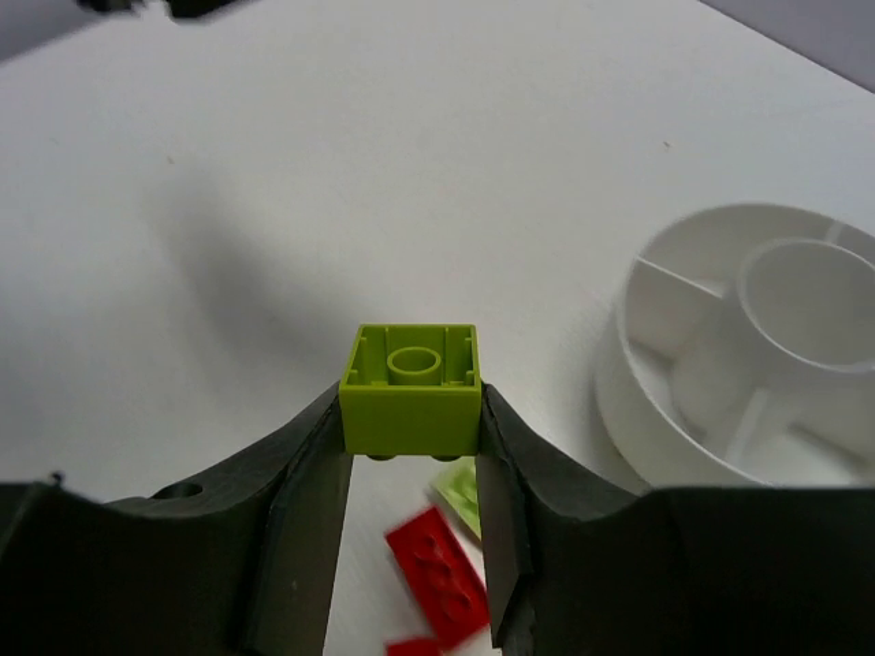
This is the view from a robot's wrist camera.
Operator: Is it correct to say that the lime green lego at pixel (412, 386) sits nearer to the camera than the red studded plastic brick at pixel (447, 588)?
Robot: Yes.
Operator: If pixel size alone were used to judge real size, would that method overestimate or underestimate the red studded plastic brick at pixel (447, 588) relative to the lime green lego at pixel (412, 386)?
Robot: Underestimate.
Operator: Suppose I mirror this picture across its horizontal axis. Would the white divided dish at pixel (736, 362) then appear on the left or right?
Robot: Right.
